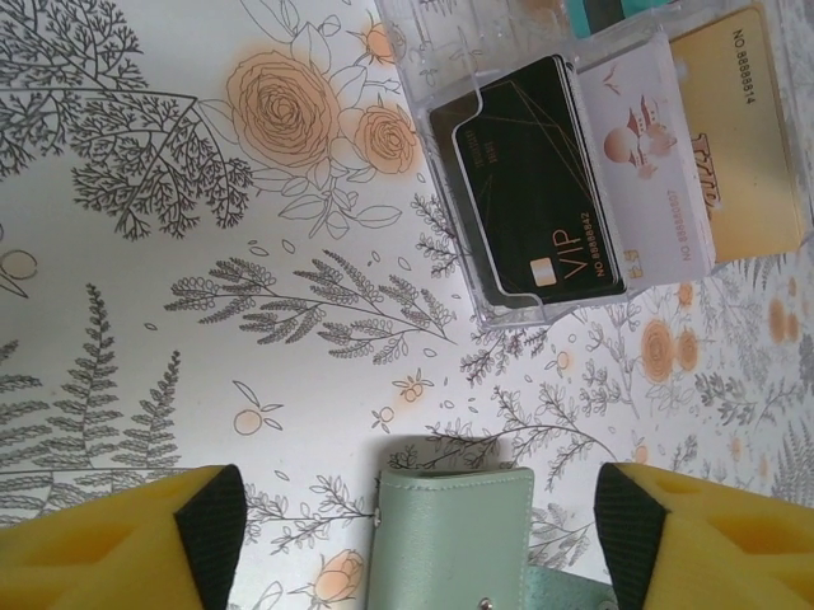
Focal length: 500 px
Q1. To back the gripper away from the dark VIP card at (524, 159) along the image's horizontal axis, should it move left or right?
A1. left

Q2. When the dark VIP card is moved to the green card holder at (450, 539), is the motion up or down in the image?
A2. down

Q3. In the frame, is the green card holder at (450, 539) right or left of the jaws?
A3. right

